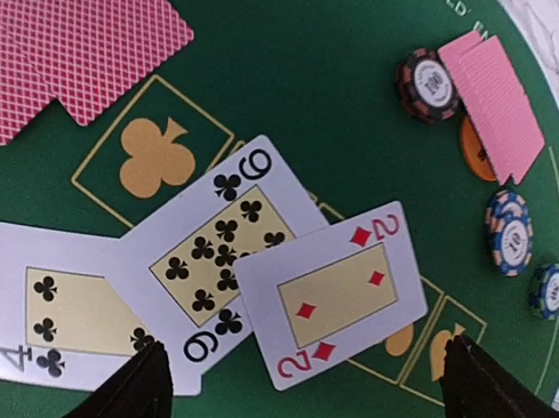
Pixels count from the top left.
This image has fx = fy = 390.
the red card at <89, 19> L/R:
Left.
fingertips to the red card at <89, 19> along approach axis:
8.8 centimeters.
